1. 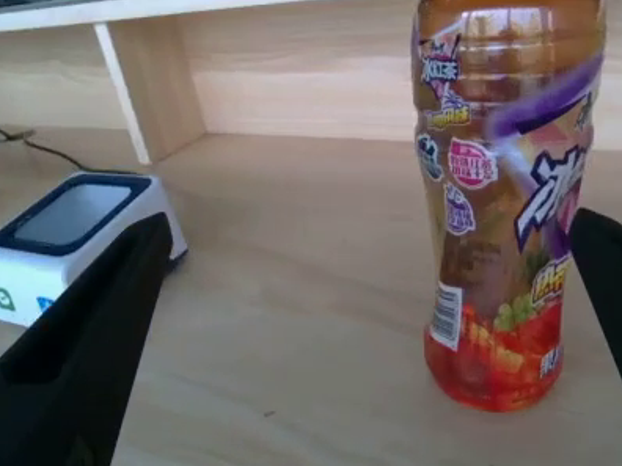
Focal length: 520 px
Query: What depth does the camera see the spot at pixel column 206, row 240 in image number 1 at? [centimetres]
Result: About 45.4 cm
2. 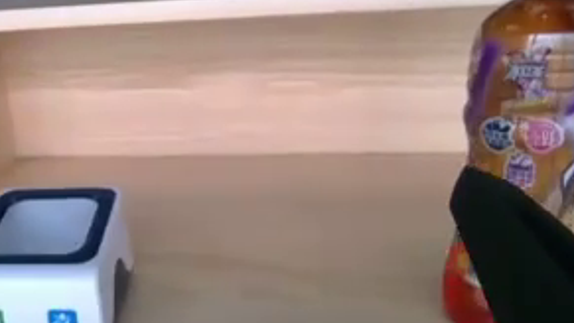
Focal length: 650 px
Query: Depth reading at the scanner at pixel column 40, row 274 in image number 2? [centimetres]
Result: About 35.6 cm
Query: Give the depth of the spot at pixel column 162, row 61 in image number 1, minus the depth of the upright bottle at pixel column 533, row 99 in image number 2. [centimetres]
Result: 24.3 cm
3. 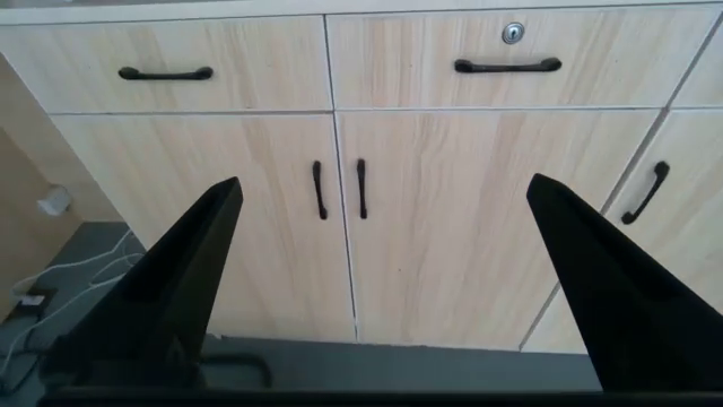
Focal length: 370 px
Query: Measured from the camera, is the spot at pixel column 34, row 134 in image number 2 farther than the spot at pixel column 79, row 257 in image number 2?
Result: Yes
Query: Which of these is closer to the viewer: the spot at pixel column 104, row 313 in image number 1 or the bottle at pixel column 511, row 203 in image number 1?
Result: The spot at pixel column 104, row 313 in image number 1
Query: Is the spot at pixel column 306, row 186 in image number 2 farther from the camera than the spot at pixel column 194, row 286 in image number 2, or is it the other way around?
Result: The spot at pixel column 306, row 186 in image number 2
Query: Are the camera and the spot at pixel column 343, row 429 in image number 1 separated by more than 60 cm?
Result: No
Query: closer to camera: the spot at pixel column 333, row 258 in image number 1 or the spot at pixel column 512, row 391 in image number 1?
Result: The spot at pixel column 512, row 391 in image number 1
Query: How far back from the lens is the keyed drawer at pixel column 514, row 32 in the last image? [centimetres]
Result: About 40.8 cm
